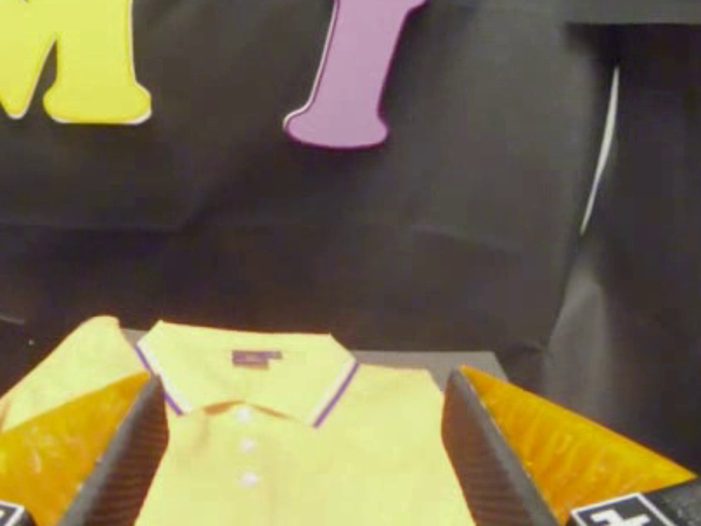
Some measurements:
Point to the booth wall.
(232,227)
how far apart the point at (466,322) and the point at (599,94)
A rough figure will do.
46 cm
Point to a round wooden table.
not in frame
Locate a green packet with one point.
can't see any green packet
How far from the point at (199,462) is the point at (189,423)? A rough figure will do.
4 cm
